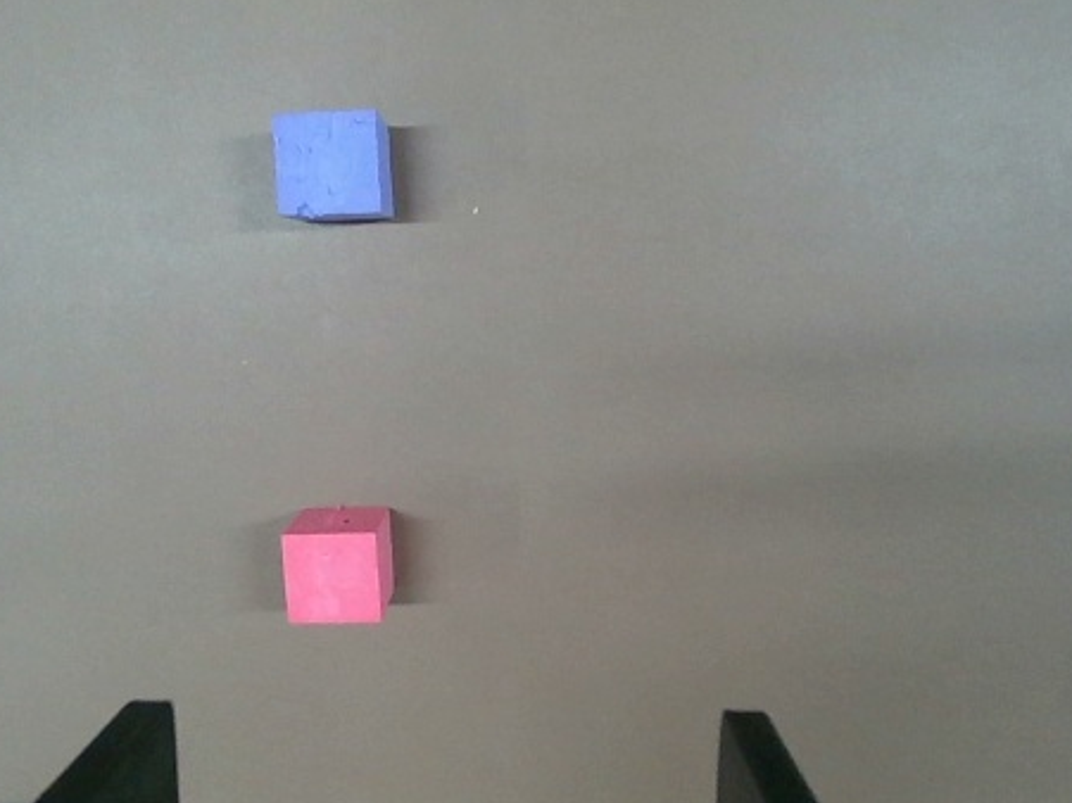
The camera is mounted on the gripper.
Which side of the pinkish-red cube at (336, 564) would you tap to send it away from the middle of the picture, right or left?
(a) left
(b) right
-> b
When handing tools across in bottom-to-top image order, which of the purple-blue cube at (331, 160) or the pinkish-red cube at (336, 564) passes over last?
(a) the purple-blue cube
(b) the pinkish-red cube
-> a
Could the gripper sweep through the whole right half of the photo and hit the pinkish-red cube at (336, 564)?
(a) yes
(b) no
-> b
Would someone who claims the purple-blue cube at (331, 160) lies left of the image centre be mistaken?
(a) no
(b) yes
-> a
